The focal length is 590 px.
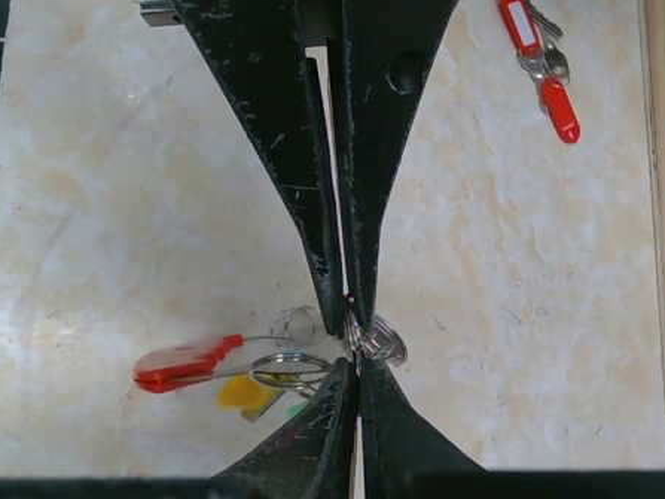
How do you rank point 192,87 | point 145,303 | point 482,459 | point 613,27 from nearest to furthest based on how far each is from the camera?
point 145,303, point 192,87, point 482,459, point 613,27

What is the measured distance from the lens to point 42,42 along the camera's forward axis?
0.28m

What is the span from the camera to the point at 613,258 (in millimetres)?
404

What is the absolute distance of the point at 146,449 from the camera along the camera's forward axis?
262 millimetres

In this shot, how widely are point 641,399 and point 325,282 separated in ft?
1.13

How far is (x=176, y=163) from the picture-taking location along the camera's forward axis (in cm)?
29.4

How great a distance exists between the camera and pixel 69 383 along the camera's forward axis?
256 millimetres

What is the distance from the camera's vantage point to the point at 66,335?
0.26m

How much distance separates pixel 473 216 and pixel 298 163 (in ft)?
0.84

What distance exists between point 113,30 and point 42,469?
20.4cm

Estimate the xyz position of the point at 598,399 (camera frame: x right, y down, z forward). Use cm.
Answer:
(18.0, 10.1, 37.5)

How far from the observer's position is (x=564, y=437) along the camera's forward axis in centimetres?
35.7

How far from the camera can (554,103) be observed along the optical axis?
1.319 feet

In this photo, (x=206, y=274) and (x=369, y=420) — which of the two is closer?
(x=369, y=420)

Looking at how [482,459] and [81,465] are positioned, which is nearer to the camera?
[81,465]

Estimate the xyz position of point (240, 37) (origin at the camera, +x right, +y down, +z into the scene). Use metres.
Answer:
(-0.015, -0.034, 0.099)

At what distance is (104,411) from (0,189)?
105 mm
